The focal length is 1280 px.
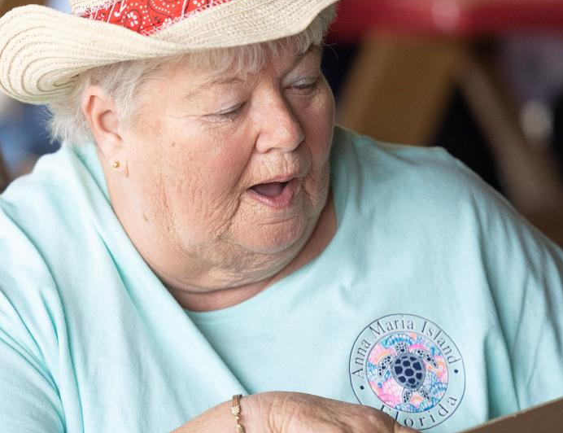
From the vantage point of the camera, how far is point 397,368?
1.55 metres

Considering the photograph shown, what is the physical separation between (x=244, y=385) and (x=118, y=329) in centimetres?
17

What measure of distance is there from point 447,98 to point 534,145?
37 centimetres

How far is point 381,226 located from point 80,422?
0.46m

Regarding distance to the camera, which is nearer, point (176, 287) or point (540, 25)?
point (176, 287)

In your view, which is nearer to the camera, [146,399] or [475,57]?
[146,399]

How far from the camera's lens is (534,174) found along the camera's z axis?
4.08 meters

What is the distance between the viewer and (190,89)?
1.43 metres

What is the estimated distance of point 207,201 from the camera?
4.80 ft

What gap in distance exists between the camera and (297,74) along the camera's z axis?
148 cm

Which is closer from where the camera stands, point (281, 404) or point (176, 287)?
point (281, 404)

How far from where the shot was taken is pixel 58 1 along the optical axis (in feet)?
12.5

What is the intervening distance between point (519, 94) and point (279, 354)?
3.38m

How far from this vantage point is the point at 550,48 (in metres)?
4.58

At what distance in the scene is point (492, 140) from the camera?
4570mm

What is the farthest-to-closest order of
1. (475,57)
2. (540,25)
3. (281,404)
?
(475,57) > (540,25) > (281,404)

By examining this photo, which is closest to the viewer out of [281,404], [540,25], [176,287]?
[281,404]

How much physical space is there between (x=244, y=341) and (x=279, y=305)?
0.20ft

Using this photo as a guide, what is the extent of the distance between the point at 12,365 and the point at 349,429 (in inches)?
15.3

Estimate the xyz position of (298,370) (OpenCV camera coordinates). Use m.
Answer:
(0.02, 0.18, 1.54)

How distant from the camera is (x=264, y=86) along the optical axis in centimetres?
145

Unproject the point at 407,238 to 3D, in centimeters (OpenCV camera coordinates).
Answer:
(16, 3, 163)

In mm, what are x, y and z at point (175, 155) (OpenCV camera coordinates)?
(-121, -69, 1452)
